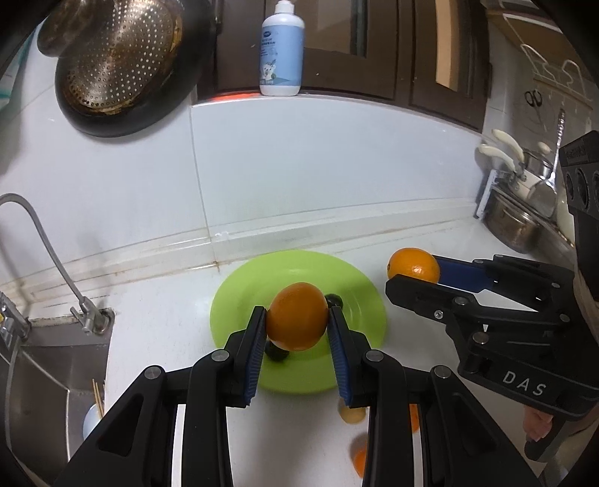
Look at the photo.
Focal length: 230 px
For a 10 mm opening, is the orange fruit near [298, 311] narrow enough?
no

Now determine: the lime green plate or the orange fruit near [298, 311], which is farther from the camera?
the lime green plate

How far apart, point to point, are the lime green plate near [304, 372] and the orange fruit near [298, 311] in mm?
approximately 147 mm

